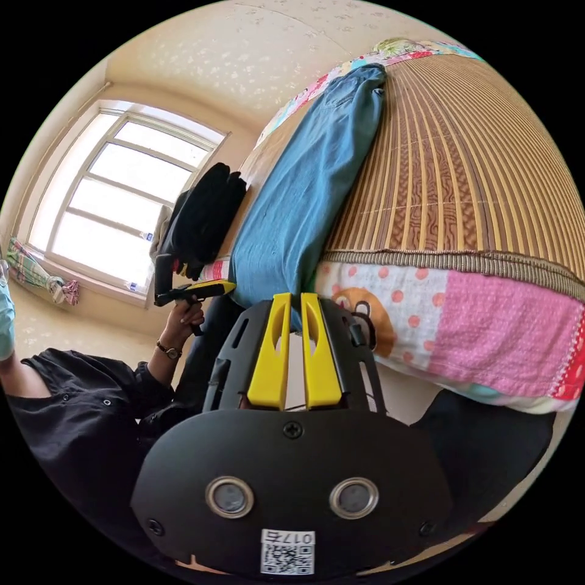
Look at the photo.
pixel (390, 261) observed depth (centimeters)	11.4
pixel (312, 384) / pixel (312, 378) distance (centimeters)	0.3
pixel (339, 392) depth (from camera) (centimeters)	6.0
